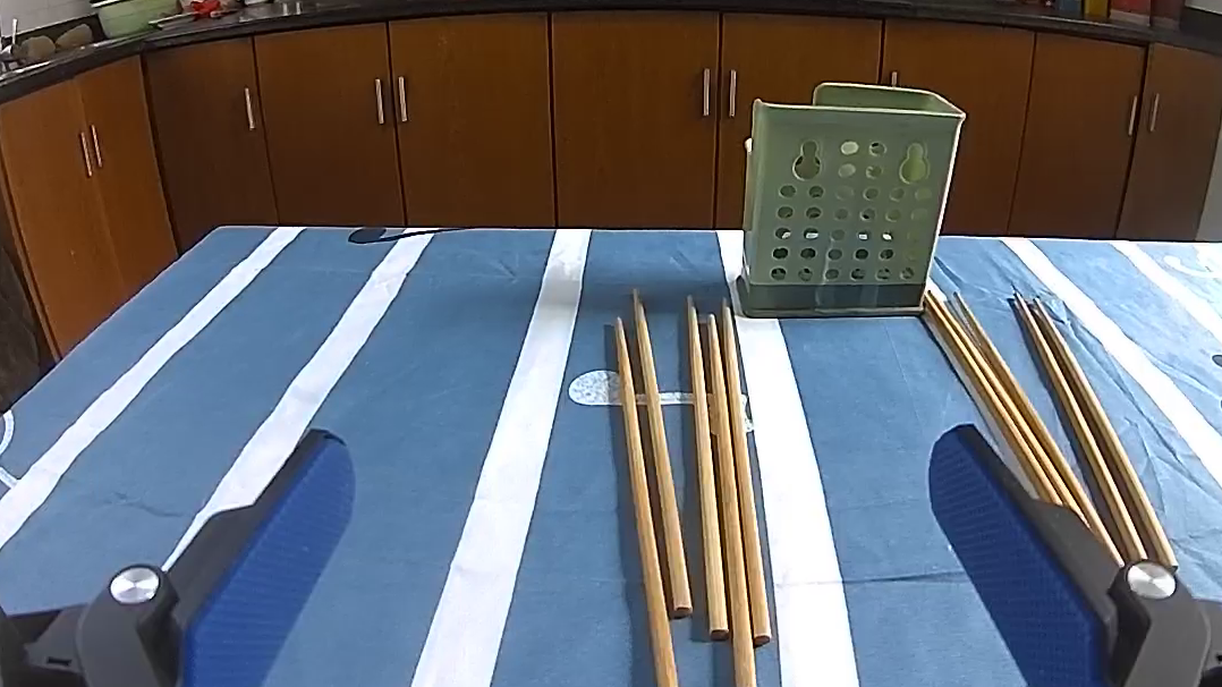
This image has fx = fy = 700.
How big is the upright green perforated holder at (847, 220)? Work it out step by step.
Actual size ≈ 15.7 cm
Edges: (838, 314), (861, 85)
Size in pixels = √((861 − 838)² + (314 − 85)²) = 230 px
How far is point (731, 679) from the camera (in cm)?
21.5
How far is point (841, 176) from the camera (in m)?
0.41
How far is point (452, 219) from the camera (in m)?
1.69
